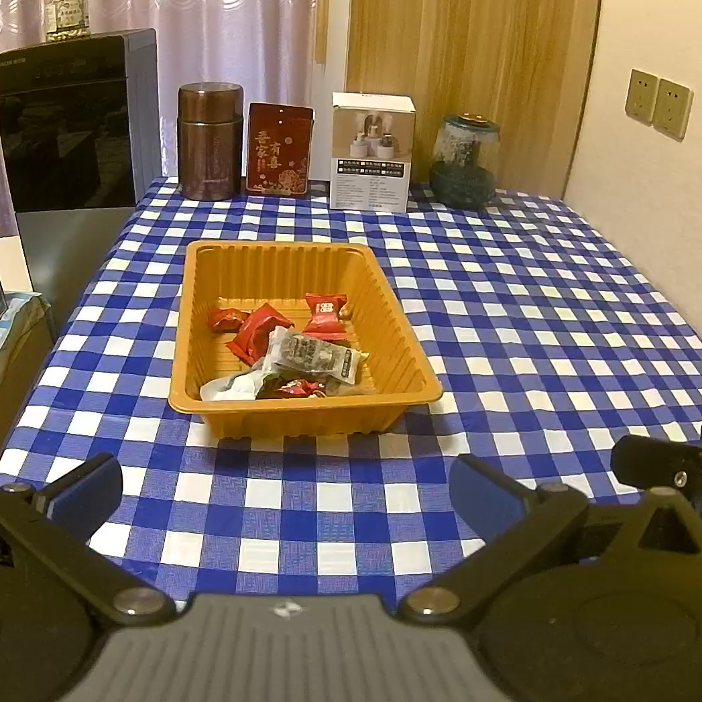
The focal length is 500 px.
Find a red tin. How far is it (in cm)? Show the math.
Pixel: (280, 150)
Opposite edges: (248, 148), (310, 152)
Size in the image = sqrt((310 - 248)^2 + (152 - 148)^2) = 62 px
True size: about 10.5 cm
Depth = focal length * true size / size in the image = 500 * 10.5 / 62 = 84.7 cm
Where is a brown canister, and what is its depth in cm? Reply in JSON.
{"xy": [210, 140], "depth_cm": 77.8}
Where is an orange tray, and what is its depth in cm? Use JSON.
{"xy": [193, 287], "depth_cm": 48.9}
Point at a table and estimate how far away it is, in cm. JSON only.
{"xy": [535, 328], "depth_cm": 56.8}
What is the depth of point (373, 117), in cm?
72.9
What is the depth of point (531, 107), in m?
0.838
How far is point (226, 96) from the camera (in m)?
0.750
